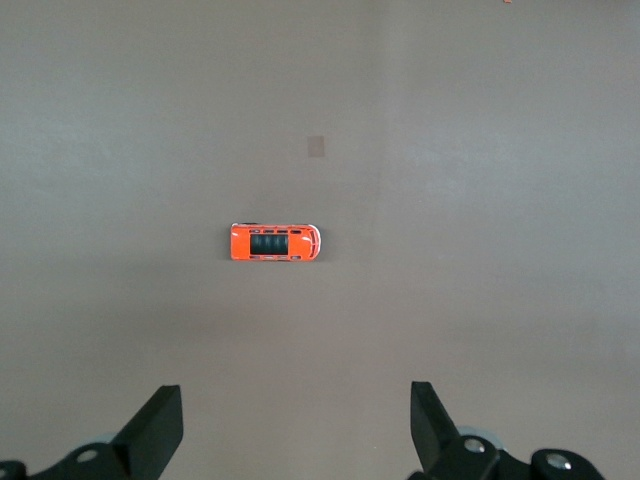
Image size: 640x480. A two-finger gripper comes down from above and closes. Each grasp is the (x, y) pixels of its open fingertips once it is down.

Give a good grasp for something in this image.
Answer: [[276, 218], [276, 264]]

